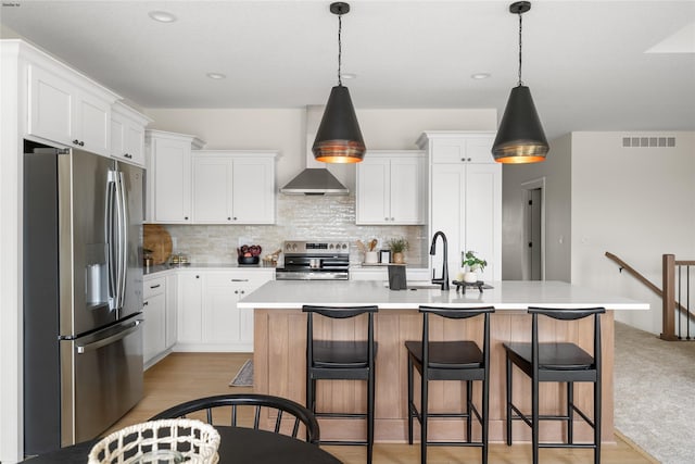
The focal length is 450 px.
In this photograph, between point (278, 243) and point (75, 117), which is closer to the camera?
point (75, 117)

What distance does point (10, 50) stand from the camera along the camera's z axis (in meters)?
2.51

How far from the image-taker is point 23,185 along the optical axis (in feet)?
8.57

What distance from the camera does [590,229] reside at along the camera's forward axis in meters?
6.86

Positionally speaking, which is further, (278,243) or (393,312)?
(278,243)

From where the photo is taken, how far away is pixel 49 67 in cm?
277

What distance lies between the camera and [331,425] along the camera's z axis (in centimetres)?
293

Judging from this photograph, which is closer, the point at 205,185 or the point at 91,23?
the point at 91,23

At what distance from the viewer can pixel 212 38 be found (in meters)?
3.48

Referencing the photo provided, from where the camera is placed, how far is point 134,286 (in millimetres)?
3361

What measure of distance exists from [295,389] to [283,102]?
3.52 metres

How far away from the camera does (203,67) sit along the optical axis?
4.12m

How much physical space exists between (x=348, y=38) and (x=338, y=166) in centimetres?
218

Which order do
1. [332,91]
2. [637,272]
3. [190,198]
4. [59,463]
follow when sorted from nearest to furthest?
[59,463] → [332,91] → [190,198] → [637,272]

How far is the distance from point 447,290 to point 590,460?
1.31 meters

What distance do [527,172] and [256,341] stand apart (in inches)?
282

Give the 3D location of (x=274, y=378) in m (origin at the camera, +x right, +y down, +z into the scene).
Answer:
(-0.48, 0.96, 2.93)

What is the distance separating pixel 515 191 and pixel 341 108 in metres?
7.25

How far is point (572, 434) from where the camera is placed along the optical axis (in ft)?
9.41

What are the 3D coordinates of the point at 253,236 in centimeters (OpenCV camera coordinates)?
(-118, 5, 566)

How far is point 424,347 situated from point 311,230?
339 centimetres

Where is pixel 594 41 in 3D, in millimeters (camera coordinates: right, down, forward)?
(1905, -1465, 3461)

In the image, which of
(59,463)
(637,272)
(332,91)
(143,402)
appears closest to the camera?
(59,463)
